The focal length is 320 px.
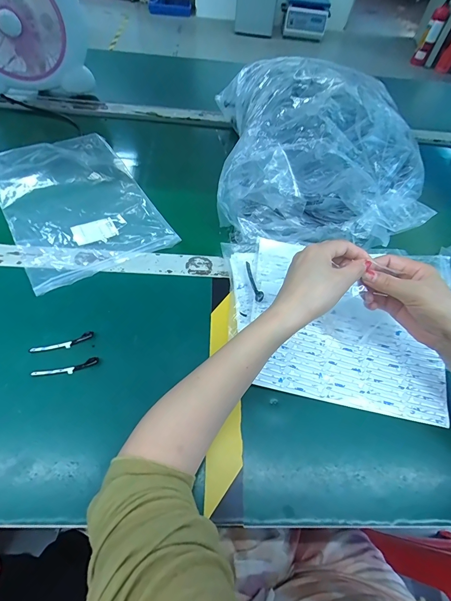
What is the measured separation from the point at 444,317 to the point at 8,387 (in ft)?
1.545

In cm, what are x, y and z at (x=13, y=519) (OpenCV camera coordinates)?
(-19.7, 20.4, 29.4)

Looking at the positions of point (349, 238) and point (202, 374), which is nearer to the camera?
point (202, 374)

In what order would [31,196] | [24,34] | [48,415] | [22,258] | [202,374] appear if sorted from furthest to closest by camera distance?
1. [24,34]
2. [31,196]
3. [22,258]
4. [48,415]
5. [202,374]

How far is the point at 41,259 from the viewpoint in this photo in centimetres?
46.0

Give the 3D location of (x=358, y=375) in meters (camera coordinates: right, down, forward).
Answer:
(0.166, 0.093, 0.394)

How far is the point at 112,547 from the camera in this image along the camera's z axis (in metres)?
0.198

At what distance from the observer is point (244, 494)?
31.7 centimetres

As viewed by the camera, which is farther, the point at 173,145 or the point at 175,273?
the point at 173,145

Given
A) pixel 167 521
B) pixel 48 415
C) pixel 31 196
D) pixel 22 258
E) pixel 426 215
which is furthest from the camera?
pixel 31 196

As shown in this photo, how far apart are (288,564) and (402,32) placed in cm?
284.5

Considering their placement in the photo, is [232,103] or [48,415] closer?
[48,415]

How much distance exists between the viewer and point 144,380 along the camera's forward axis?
0.370 m

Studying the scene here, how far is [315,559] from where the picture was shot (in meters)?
0.438

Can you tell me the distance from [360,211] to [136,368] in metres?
0.374

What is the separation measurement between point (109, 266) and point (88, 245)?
0.191ft

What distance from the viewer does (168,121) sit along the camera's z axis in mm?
710

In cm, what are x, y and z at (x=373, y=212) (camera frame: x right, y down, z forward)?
(20.7, -12.3, 44.3)

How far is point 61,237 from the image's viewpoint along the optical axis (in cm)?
48.7

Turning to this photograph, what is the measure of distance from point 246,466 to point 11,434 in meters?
0.249

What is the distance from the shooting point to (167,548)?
7.40 inches

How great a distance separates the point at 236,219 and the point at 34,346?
33.1 centimetres

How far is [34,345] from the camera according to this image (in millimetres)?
386
